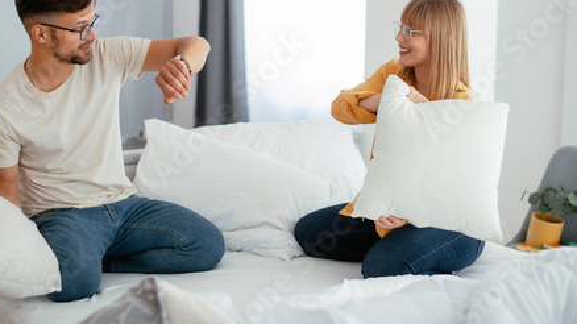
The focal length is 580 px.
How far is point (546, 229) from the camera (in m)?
1.97
